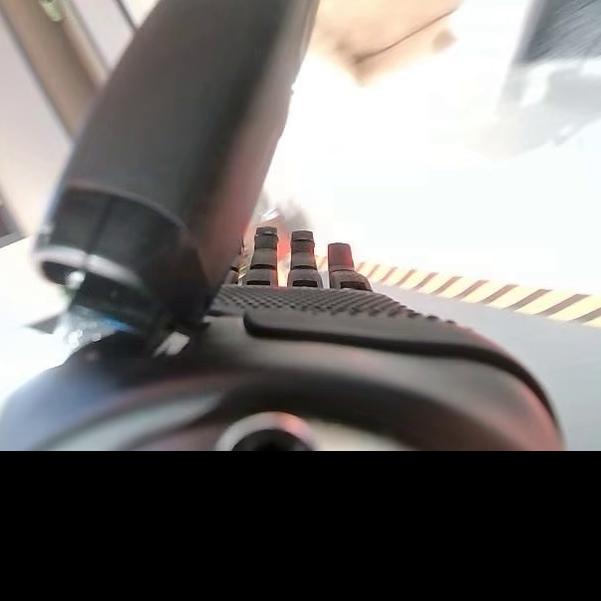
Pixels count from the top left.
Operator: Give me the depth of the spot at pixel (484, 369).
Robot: 2.2 inches.
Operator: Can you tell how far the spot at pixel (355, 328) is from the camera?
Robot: 2.5 inches.
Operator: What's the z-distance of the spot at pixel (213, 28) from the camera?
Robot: 2.1 inches.
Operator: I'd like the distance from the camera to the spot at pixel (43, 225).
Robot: 1.7 inches.
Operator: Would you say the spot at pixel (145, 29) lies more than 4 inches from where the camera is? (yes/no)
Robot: No.
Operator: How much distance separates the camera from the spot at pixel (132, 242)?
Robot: 1.7 inches.
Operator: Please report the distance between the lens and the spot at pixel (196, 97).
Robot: 1.9 inches.
